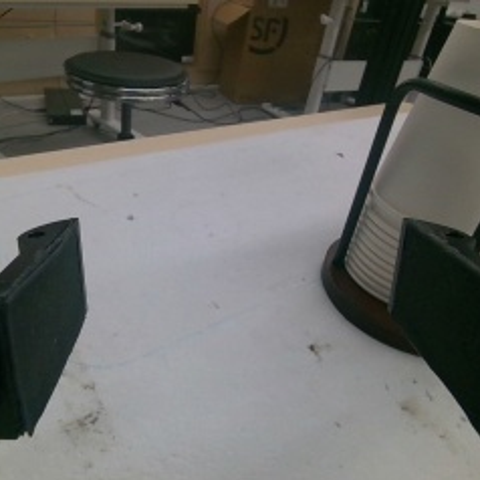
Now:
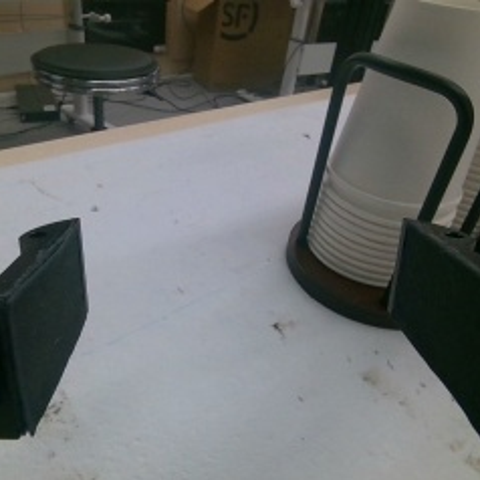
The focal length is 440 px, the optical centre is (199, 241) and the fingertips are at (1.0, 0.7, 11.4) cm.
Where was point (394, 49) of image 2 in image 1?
[449, 76]
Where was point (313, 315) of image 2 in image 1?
[350, 339]
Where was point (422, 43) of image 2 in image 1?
[479, 71]
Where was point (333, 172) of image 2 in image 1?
[377, 194]
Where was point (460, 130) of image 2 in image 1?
out of view
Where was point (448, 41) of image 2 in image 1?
out of view
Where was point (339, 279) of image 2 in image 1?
[377, 303]
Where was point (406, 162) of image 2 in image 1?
[456, 189]
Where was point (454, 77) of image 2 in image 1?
out of view
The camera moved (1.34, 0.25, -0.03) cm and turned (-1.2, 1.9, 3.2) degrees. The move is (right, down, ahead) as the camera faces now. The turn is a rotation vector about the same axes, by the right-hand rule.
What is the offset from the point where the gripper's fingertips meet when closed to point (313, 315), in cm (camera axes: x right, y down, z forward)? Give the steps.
In image 1: (350, 339)
Lens distortion: small
Without the rotation = (350, 339) rotated by (1.2, -1.9, -3.2) degrees = (338, 320)
Parallax in x = 338 - 313 = 25 px
Pixels from centre = 338 - 199 = 139 px
Depth = (focal length * move right - pixels from centre * move ahead) / parallax = (440 * 1.34 - 139 * (-0.03)) / 25 = (589.6 - (-4.17)) / 25 = 593.77 / 25 = 23.8 cm
Right of the camera = (x - centre x) * depth / focal length = (313 - 199) * 23.8 / 440 = 6.2 cm
Down from the camera = (y - centre y) * depth / focal length = (315 - 241) * 23.8 / 440 = 4.0 cm
From the fingertips = (right, down, depth) - fingertips = (6.2, 4.0, 23.8) - (1.0, 0.7, 11.4) = (5.2, 3.3, 12.4) cm
Between the fingers? no
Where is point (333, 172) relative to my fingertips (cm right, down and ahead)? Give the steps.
In image 1: (377, 194)
Lens distortion: small
Without the rotation = (377, 194) rotated by (1.2, -1.9, -3.2) degrees = (358, 176)
Parallax in x = 358 - 333 = 25 px
Pixels from centre = 358 - 199 = 159 px
Depth = (focal length * move right - pixels from centre * move ahead) / parallax = (440 * 1.34 - 159 * (-0.03)) / 25 = (589.6 - (-4.77)) / 25 = 594.37 / 25 = 23.8 cm
Right of the camera = (x - centre x) * depth / focal length = (333 - 199) * 23.8 / 440 = 7.2 cm
Down from the camera = (y - centre y) * depth / focal length = (172 - 241) * 23.8 / 440 = -3.7 cm
From the fingertips = (right, down, depth) - fingertips = (7.2, -3.7, 23.8) - (1.0, 0.7, 11.4) = (6.2, -4.4, 12.4) cm
Between the fingers? no
